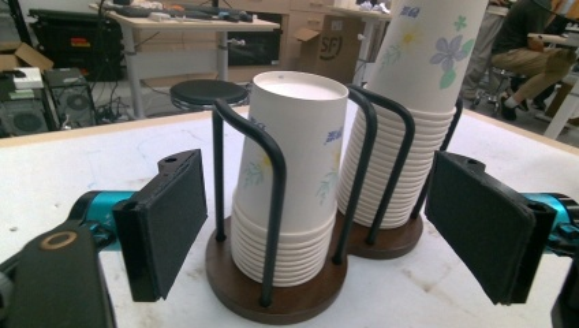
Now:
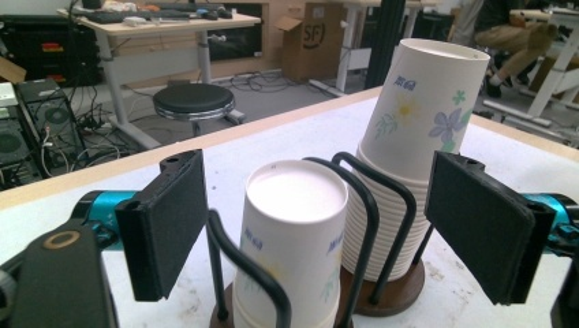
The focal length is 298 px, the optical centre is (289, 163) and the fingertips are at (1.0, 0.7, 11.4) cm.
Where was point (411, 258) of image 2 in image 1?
[410, 211]
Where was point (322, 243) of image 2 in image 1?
[320, 129]
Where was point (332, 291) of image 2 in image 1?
[328, 195]
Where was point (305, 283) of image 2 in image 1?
[302, 170]
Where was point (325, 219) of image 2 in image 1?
[325, 100]
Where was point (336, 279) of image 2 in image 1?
[332, 186]
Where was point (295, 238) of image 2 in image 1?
[295, 116]
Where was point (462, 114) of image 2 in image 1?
[463, 42]
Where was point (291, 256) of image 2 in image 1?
[290, 136]
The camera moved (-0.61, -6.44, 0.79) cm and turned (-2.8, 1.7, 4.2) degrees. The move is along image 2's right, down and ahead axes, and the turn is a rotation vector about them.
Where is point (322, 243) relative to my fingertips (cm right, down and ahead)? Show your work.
Match in image 1: (320, 129)
Lens distortion: small
Without the rotation = (320, 129) rotated by (2.8, -1.7, -4.2) degrees = (308, 112)
Disparity in y = 112 - 243 = -131 px
Pixels from centre = 112 - 163 = -51 px
Depth = (focal length * move down - pixels from centre * move ahead) / disparity = (298 * (-6.44) - (-51) * 0.79) / (-131) = (-1919.12 - (-40.29)) / (-131) = -1878.83 / (-131) = 14.3 cm
Right of the camera = (x - centre x) * depth / focal length = (322 - 289) * 14.3 / 298 = 1.6 cm
Down from the camera = (y - centre y) * depth / focal length = (243 - 163) * 14.3 / 298 = 3.8 cm
Offset = (right, down, depth) - fingertips = (1.6, 3.8, 14.3) - (1.0, 0.7, 11.4) = (0.6, 3.1, 2.9) cm
Is that point where the fingertips would close? no
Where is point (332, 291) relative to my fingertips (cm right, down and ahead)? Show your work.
Match in image 1: (328, 195)
Lens distortion: small
Without the rotation = (328, 195) rotated by (2.8, -1.7, -4.2) degrees = (321, 178)
Disparity in y = 178 - 291 = -113 px
Pixels from centre = 178 - 163 = 15 px
Depth = (focal length * move down - pixels from centre * move ahead) / disparity = (298 * (-6.44) - 15 * 0.79) / (-113) = (-1919.12 - 11.85) / (-113) = -1930.97 / (-113) = 17.1 cm
Right of the camera = (x - centre x) * depth / focal length = (332 - 289) * 17.1 / 298 = 2.5 cm
Down from the camera = (y - centre y) * depth / focal length = (291 - 163) * 17.1 / 298 = 7.3 cm
Offset = (right, down, depth) - fingertips = (2.5, 7.3, 17.1) - (1.0, 0.7, 11.4) = (1.5, 6.6, 5.7) cm
Is that point where the fingertips would close? no
